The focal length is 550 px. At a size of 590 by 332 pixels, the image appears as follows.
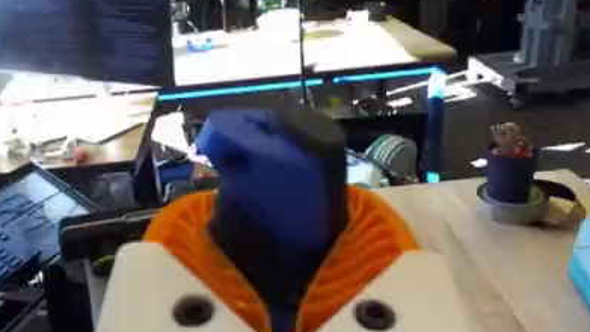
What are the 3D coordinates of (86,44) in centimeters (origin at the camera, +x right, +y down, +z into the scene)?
(-61.2, -35.8, 159.0)

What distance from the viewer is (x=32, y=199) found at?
104.7 centimetres

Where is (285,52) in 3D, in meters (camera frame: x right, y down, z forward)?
(-0.046, -0.558, 2.697)

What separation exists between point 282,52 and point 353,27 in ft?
1.989

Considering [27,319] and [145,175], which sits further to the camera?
[145,175]

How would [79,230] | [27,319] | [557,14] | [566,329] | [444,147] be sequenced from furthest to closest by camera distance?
[557,14]
[444,147]
[566,329]
[27,319]
[79,230]

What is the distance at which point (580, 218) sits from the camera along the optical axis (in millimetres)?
873

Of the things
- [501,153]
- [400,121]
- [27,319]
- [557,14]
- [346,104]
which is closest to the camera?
[27,319]

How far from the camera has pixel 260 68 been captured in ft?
8.168

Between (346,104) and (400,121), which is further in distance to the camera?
(346,104)

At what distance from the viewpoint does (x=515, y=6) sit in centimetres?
555.8

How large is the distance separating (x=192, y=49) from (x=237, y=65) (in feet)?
1.402

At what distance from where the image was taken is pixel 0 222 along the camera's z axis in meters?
0.977

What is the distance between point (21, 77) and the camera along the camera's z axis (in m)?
2.498

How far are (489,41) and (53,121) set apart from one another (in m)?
4.841

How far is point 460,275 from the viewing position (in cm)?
77.0

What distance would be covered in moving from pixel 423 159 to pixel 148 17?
160.9cm

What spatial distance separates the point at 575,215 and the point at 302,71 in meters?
1.644

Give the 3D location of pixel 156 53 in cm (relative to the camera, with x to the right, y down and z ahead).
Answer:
(-39.4, -31.9, 154.3)

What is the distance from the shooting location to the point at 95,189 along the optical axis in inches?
73.12

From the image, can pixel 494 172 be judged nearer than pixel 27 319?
No

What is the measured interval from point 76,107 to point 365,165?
1.253 metres

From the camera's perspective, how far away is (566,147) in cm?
358.6
